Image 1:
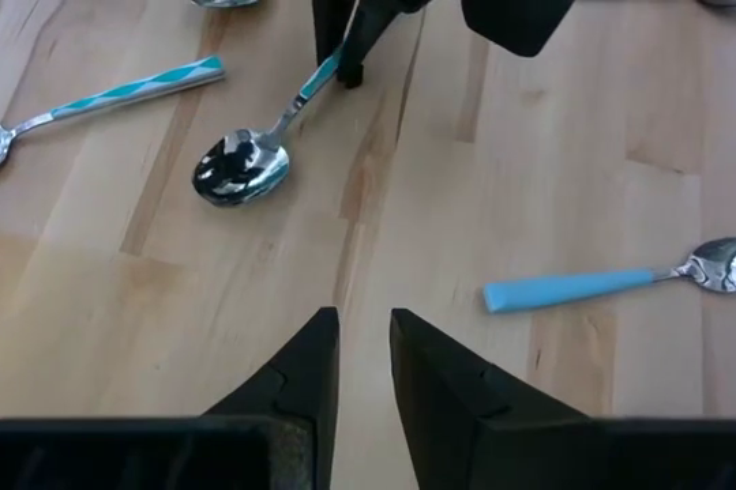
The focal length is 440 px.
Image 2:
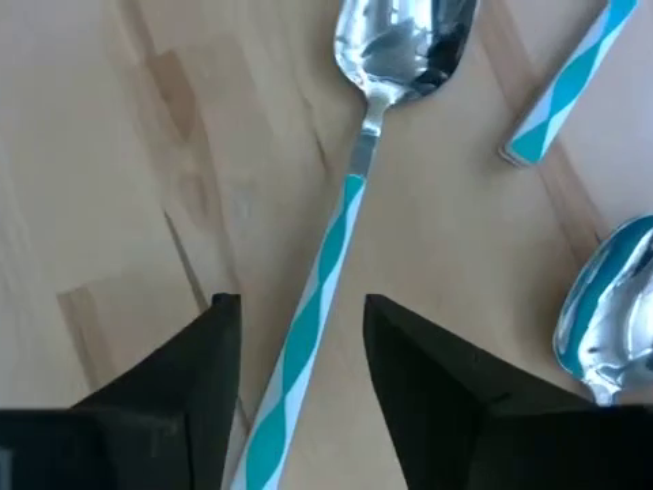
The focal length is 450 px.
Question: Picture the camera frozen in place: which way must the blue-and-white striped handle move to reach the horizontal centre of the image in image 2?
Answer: left

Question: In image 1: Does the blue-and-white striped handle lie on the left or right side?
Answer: left

